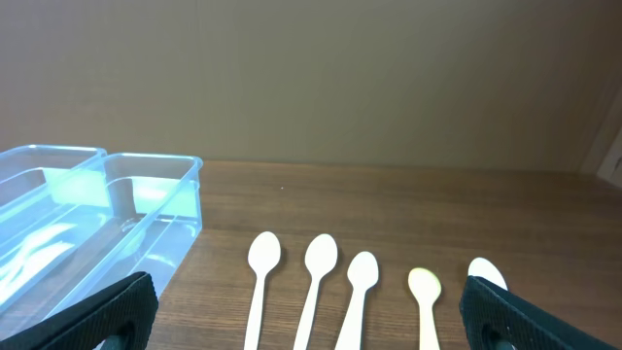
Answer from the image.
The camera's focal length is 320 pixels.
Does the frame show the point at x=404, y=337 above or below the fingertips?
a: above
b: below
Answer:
b
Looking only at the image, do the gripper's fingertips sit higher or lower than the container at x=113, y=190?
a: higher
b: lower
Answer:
b
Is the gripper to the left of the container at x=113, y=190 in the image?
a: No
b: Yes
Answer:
a
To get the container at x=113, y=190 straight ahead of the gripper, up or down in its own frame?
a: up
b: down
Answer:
b
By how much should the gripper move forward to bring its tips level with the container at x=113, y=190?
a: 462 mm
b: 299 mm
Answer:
b
